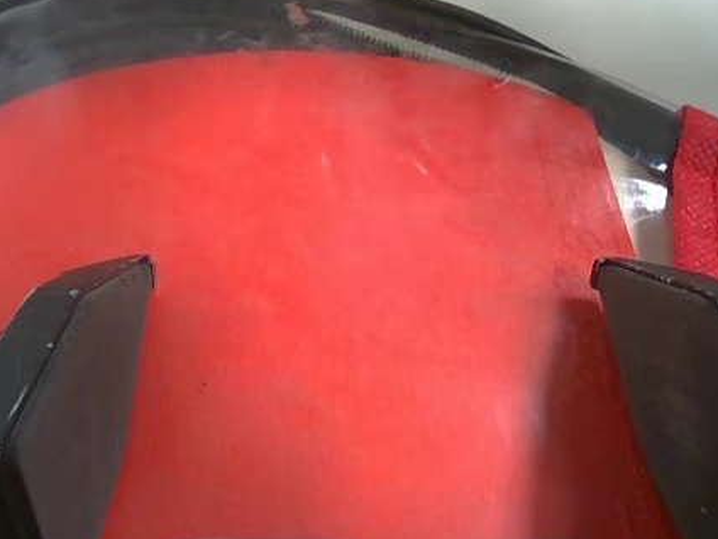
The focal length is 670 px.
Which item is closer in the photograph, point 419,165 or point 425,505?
point 425,505

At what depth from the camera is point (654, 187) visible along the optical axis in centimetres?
12.6

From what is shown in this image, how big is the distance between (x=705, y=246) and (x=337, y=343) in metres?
0.065

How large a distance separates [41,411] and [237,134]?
77 millimetres

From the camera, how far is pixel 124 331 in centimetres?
8.6

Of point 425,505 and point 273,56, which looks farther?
point 273,56

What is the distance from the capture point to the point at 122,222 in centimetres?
11.3

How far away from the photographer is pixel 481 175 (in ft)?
0.406

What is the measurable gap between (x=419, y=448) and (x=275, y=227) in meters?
0.044

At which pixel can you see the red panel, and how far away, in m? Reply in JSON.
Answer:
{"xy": [322, 238], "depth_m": 0.114}

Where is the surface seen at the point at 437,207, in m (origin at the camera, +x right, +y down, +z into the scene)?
(0.014, -0.011, 0.119)

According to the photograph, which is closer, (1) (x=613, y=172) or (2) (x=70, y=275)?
(2) (x=70, y=275)

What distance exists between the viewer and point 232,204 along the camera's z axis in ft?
0.383

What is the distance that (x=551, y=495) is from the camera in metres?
0.092

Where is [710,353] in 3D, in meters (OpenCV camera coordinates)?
(0.039, 0.009, 0.076)

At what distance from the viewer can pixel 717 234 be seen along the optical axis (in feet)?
0.381

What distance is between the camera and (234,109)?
13.0 centimetres

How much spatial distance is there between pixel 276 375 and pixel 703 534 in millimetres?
57
